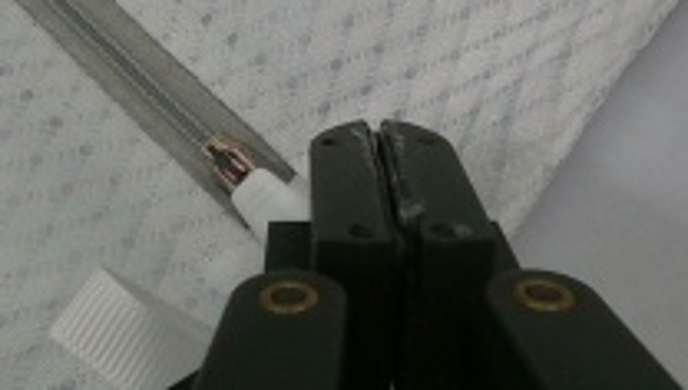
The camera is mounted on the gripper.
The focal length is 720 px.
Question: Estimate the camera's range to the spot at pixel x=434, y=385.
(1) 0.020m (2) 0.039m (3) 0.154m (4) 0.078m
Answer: (4) 0.078m

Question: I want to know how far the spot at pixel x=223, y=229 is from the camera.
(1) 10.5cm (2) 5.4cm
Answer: (1) 10.5cm

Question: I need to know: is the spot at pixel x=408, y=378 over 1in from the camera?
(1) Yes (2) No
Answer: (1) Yes

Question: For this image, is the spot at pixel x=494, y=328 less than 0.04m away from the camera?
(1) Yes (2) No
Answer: (2) No

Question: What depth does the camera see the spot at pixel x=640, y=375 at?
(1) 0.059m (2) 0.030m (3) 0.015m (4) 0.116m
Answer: (1) 0.059m

